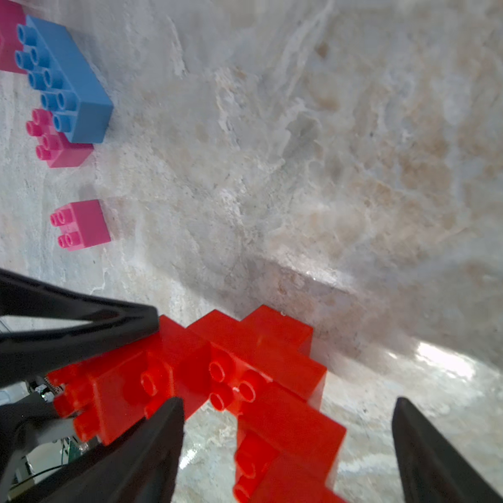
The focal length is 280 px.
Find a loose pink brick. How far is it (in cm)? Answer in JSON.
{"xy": [81, 224], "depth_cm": 20.5}
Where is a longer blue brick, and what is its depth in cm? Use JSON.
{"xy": [65, 82], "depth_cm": 16.5}
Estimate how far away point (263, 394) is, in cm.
10.2
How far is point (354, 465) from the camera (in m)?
0.15
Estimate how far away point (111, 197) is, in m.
0.20
